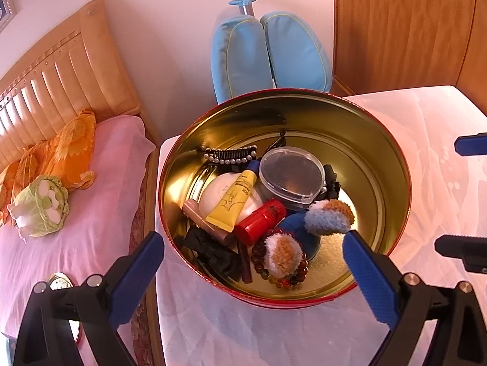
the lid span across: 7.7 centimeters
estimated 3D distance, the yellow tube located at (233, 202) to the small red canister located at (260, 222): 3.5 centimeters
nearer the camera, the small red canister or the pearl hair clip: the small red canister
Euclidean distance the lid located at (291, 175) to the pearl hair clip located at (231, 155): 9.7 centimeters
